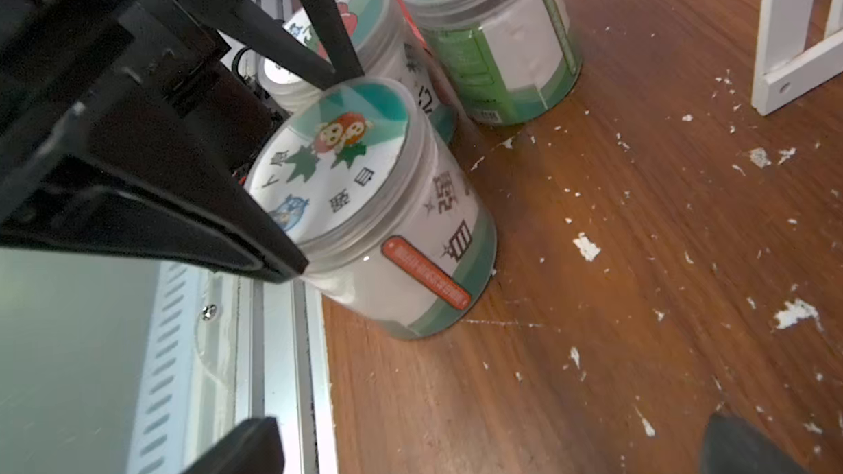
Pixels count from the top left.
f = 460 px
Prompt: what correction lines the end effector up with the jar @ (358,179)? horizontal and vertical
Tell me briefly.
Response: Jog 5.0 centimetres to the left and 1.1 centimetres up.

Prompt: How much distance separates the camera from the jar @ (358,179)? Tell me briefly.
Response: 17.4 centimetres.

